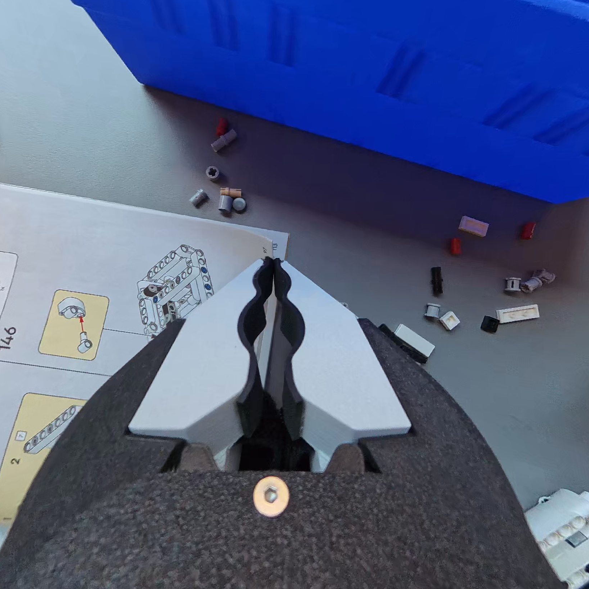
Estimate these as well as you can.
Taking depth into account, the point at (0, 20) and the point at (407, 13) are nine inches apart.
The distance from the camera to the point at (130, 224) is six inches.
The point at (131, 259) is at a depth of six inches.
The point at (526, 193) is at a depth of seven inches.
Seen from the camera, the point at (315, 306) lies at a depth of four inches.
